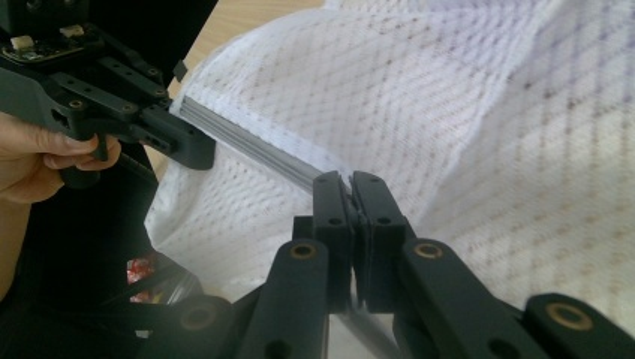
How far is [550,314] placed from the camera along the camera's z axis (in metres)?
0.05

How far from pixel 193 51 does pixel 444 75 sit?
37.5 cm

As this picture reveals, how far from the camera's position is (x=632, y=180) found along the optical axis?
0.315 ft

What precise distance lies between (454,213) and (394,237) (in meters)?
0.07

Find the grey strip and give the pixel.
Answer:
(247, 142)

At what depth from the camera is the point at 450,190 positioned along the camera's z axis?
13.1cm

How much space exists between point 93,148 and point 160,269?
4.309 ft

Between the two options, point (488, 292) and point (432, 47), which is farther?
point (432, 47)

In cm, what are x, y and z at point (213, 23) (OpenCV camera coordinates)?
(-13.2, -19.9, 41.2)

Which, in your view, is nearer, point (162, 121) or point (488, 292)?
point (488, 292)

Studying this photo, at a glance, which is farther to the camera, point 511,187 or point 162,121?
point 162,121

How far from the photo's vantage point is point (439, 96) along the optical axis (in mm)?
147

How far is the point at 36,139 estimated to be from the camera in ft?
0.54

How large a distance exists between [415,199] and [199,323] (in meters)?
0.11

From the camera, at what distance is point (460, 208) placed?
12.8 cm

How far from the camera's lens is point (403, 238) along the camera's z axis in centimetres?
7.4

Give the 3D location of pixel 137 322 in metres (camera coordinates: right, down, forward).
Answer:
(-0.697, 0.555, 1.250)

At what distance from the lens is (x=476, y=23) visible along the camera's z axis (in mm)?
143
